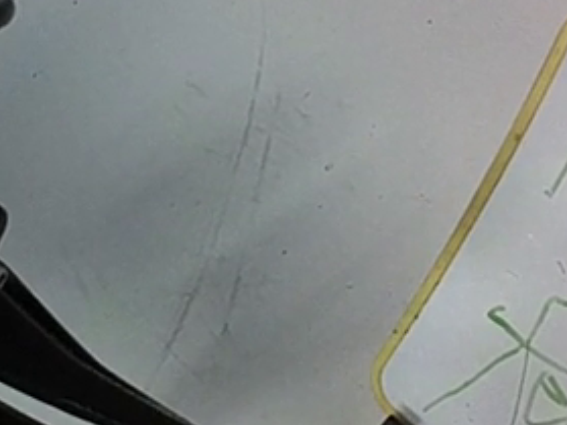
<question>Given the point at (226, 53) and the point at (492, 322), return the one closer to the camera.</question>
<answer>the point at (492, 322)</answer>
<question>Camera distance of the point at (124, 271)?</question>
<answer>420 millimetres</answer>
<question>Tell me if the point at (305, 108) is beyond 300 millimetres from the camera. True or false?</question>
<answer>true</answer>
